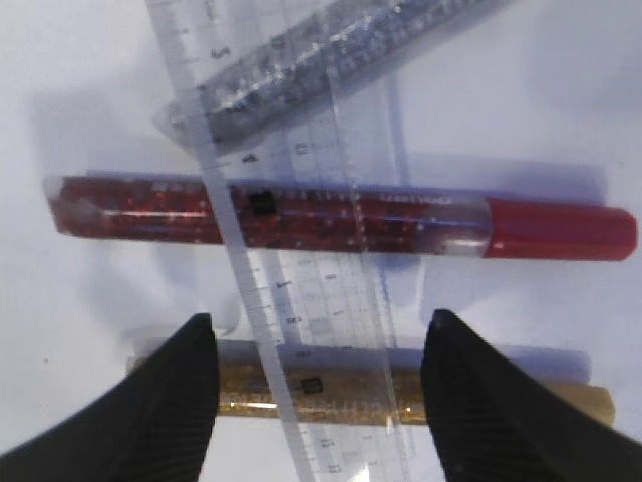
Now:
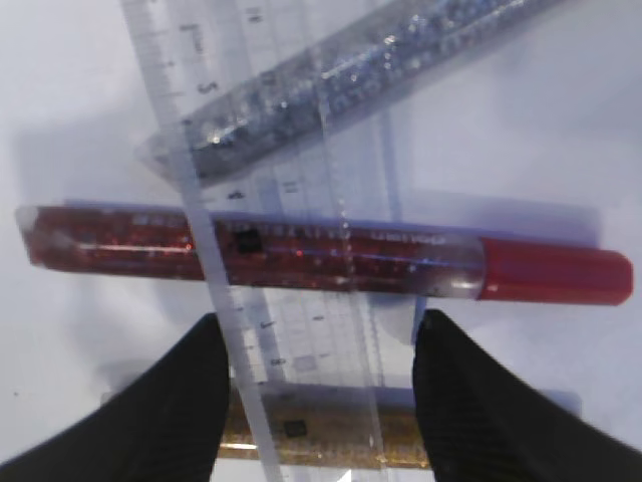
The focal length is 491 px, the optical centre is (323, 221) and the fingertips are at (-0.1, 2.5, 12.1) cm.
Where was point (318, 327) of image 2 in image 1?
[331, 286]
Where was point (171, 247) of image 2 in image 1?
[189, 212]
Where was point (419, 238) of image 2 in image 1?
[427, 199]
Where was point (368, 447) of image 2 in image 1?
[382, 404]
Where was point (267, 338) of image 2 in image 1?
[282, 298]
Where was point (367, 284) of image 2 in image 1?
[377, 244]
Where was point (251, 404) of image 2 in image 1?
[269, 362]
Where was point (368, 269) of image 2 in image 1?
[378, 229]
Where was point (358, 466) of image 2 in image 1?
[373, 422]
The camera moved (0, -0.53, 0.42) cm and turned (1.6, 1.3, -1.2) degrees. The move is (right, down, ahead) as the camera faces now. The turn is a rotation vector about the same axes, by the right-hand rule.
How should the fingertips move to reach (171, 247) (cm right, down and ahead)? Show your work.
Match in image 1: (189, 212)
Lens distortion: small
Without the rotation = (189, 212) rotated by (-1.6, -1.3, 1.2) degrees = (177, 223)
Shift in y = 223 - 247 = -24 px
Pixels from centre = 223 - 221 = 2 px
Depth = (focal length * move down - pixels from centre * move ahead) / shift = (491 * (-0.53) - 2 * 0.42) / (-24) = (-260.23 - 0.84) / (-24) = -261.07 / (-24) = 10.9 cm
Right of the camera = (x - centre x) * depth / focal length = (171 - 323) * 10.9 / 491 = -3.4 cm
Down from the camera = (y - centre y) * depth / focal length = (247 - 221) * 10.9 / 491 = 0.6 cm
From the fingertips = (right, down, depth) - fingertips = (-3.4, 0.6, 10.9) - (-0.1, 2.5, 12.1) = (-3.3, -1.9, -1.2) cm
If I closed now, would that point be between the fingertips? no
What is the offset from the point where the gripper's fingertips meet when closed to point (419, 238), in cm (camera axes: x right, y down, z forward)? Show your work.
Match in image 1: (427, 199)
Lens distortion: small
Without the rotation = (427, 199) rotated by (-1.6, -1.3, 1.2) degrees = (416, 215)
Shift in y = 215 - 238 = -23 px
Pixels from centre = 215 - 221 = -6 px
Depth = (focal length * move down - pixels from centre * move ahead) / shift = (491 * (-0.53) - (-6) * 0.42) / (-23) = (-260.23 - (-2.52)) / (-23) = -257.71 / (-23) = 11.2 cm
Right of the camera = (x - centre x) * depth / focal length = (419 - 323) * 11.2 / 491 = 2.2 cm
Down from the camera = (y - centre y) * depth / focal length = (238 - 221) * 11.2 / 491 = 0.4 cm
From the fingertips = (right, down, depth) - fingertips = (2.2, 0.4, 11.2) - (-0.1, 2.5, 12.1) = (2.3, -2.1, -0.9) cm
If I closed now, would that point be between the fingertips? no
